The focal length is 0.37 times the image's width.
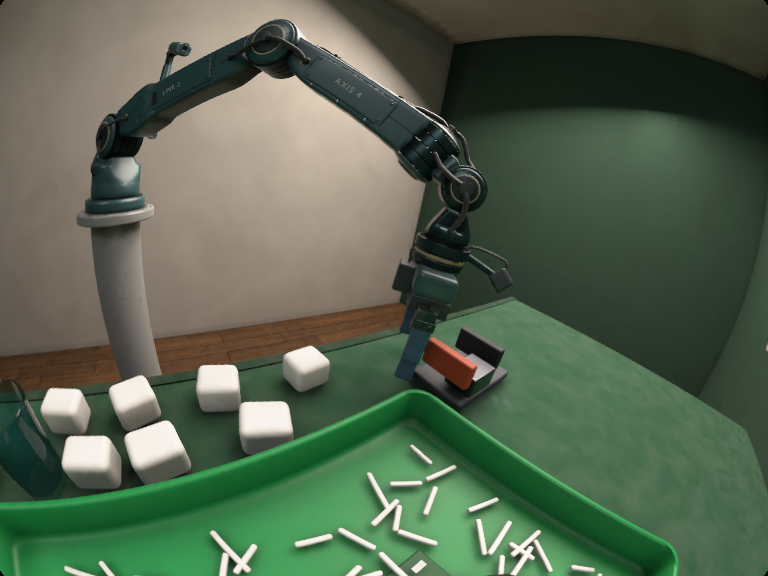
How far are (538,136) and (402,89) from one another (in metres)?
1.010

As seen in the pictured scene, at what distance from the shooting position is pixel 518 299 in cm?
175.8

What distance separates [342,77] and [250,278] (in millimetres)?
1584

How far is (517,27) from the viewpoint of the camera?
1.263m

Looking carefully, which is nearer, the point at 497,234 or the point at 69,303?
the point at 69,303

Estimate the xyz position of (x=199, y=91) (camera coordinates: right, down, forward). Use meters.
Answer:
(-0.263, -0.280, 0.282)

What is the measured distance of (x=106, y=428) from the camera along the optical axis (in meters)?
0.169

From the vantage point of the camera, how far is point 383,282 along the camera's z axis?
7.888 ft

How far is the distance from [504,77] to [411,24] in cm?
80.5

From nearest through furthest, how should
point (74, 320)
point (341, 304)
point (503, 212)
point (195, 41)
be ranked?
point (195, 41) → point (74, 320) → point (503, 212) → point (341, 304)

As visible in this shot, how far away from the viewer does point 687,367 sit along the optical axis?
89.8 cm

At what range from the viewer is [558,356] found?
1.715 feet

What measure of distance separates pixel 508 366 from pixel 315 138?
5.335ft

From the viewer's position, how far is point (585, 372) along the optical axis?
47.2 centimetres

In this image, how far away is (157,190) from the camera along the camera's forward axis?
3.560 ft

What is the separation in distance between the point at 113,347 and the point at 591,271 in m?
2.044

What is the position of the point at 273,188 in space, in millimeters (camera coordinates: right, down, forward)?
(-640, -576, 1514)

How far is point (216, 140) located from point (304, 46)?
1300mm

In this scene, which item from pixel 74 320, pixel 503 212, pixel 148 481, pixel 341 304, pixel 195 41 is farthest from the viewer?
pixel 341 304

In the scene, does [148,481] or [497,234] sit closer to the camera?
[148,481]

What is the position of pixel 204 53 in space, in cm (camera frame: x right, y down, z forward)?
(-91.4, -119.4, 90.9)

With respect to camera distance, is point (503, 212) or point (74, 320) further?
point (503, 212)

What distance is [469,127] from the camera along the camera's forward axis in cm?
186.9
